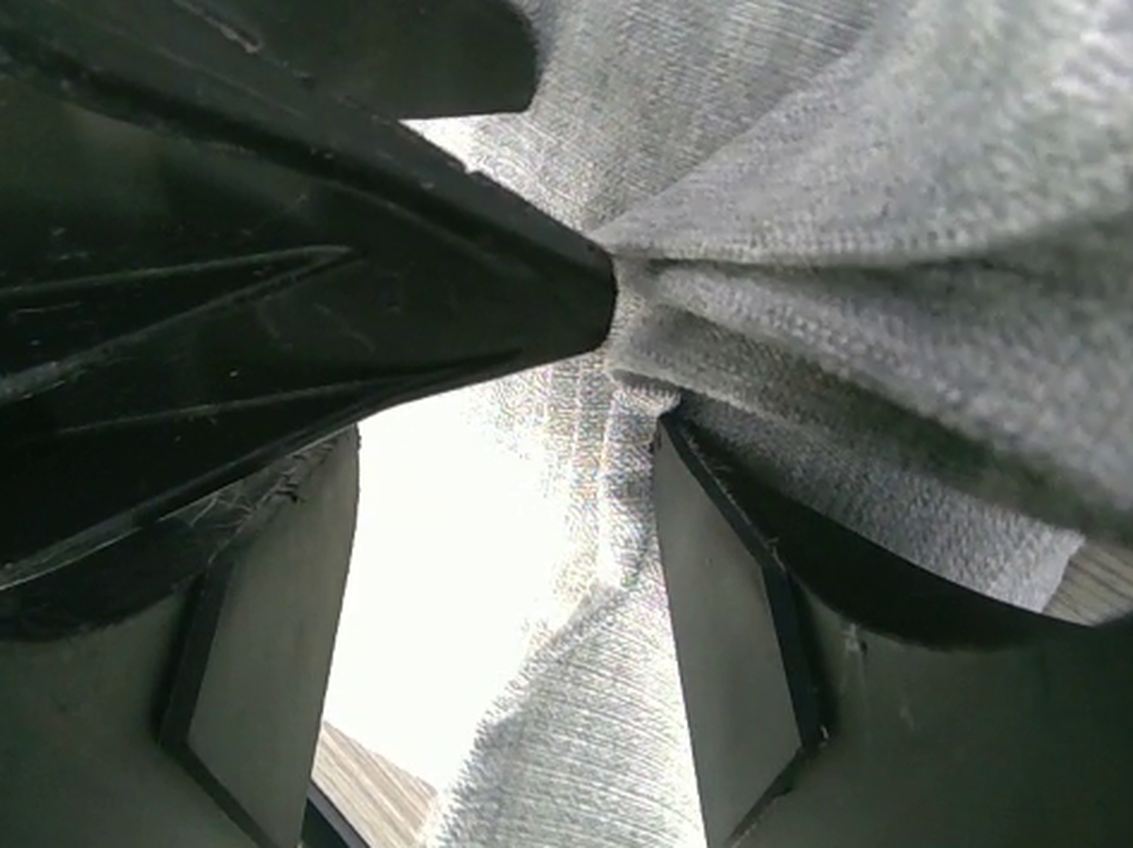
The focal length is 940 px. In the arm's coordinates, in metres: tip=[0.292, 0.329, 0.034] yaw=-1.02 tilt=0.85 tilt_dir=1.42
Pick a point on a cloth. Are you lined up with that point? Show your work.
Cloth: pixel (906, 108)
Where the gripper would land if lowered straight down: (556, 408)
Gap right in the picture ≈ 0.053 m
Gap up in the picture ≈ 0.056 m
Picture right, in the arm's axes = (cos(yaw), sin(yaw)) = (cos(-1.02), sin(-1.02)) = (0.523, -0.852)
Picture up, in the arm's axes = (-sin(yaw), cos(yaw)) = (0.852, 0.523)
Move = gap right × picture right + gap up × picture up = 0.053 × (0.523, -0.852) + 0.056 × (0.852, 0.523) = (0.075, -0.016) m
New position = tip + move = (0.292, 0.329) + (0.075, -0.016) = (0.367, 0.313) m
Distance to move = √(0.075² + (-0.016)²) = 0.077 m
Lined up (within 0.02 m)? 0.077 ≥ 0.02, so no
